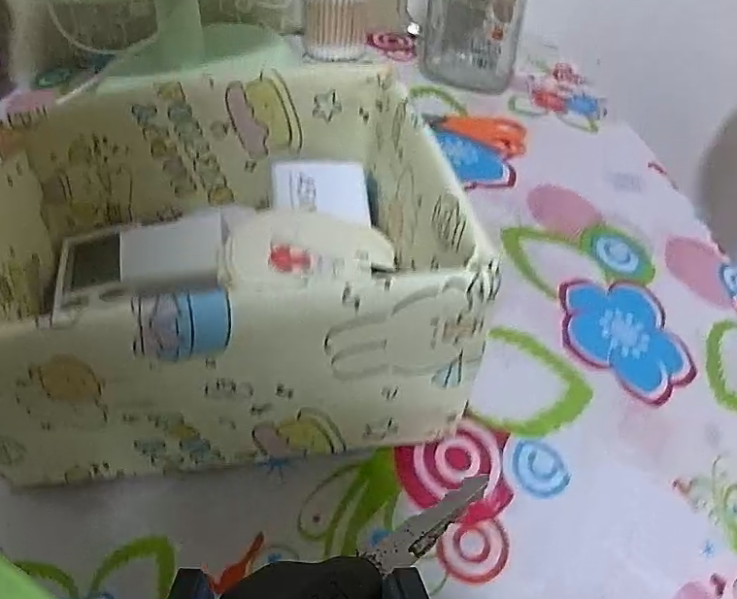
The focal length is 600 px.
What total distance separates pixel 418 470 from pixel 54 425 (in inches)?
5.68

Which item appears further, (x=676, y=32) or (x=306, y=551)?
(x=676, y=32)

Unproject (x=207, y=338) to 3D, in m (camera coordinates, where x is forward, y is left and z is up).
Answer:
(0.165, 0.045, -0.010)

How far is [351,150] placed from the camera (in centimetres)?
30.1

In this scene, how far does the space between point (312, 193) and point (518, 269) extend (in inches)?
4.83

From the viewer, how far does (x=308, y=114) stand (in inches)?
11.15

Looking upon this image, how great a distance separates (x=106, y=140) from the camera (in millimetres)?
266

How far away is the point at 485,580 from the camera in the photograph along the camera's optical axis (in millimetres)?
208

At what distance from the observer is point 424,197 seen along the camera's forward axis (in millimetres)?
226

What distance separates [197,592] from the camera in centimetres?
9.8

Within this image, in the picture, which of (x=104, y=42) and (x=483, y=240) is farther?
(x=104, y=42)

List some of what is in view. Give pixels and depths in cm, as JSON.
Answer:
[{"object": "open pale yellow patterned box", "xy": [205, 374], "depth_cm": 17.7}]

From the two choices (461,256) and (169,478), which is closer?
(461,256)

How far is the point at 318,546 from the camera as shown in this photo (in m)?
0.213

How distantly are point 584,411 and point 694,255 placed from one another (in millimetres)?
175

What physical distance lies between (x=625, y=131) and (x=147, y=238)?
1.331 ft

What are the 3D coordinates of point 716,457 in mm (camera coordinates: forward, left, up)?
(254, -175, -67)

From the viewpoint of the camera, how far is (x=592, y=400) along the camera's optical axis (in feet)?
0.887
